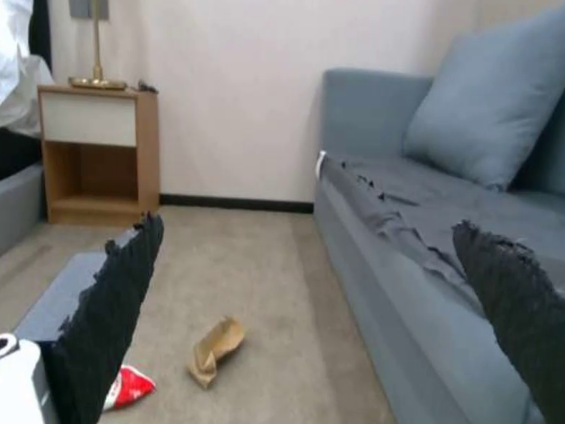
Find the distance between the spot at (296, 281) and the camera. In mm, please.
1243 mm
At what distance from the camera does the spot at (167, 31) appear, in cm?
171 cm
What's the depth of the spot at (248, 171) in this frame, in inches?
73 in
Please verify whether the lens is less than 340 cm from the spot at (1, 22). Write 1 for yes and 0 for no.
1
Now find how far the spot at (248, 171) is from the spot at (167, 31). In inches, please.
25 in
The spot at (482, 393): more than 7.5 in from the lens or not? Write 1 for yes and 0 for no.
1
